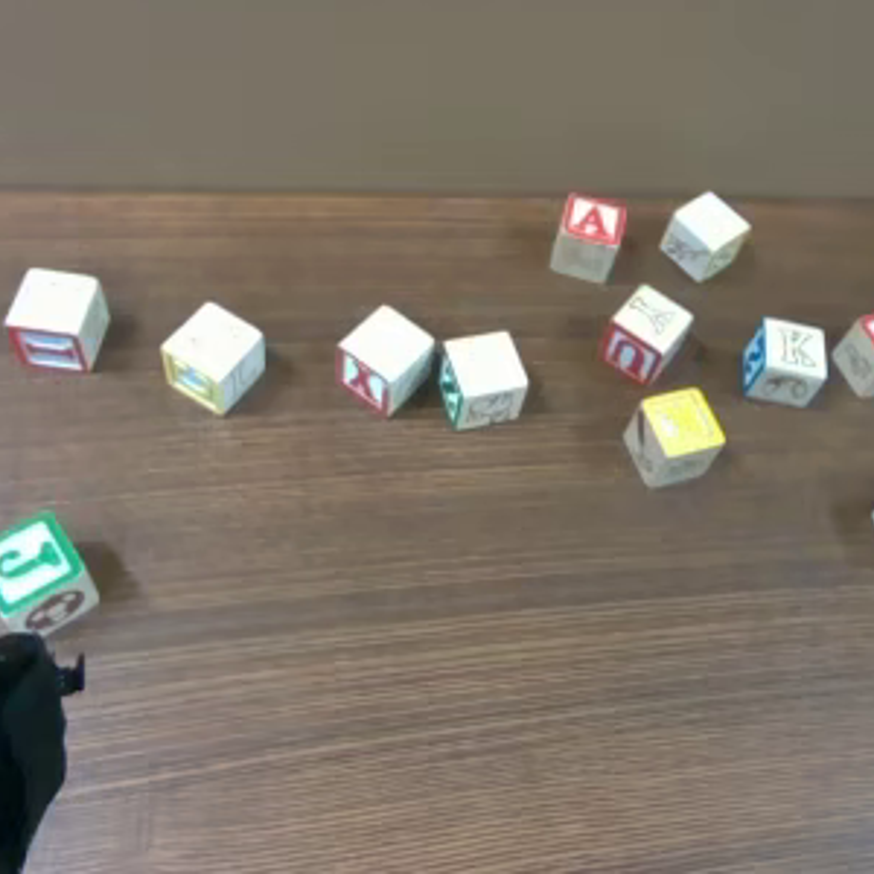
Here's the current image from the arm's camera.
Question: If the green-faced cube seen at (30,572) marks the destination, how far should the loose cubes seen at (677,432) travel left/right, up/down and forward/back as the camera sees it? Report lengths in cm. Positive means right and down and forward.
Answer: -23.7, 4.2, -7.9

Question: Compared with 7 cm, is the loose cubes wider?
Answer: No

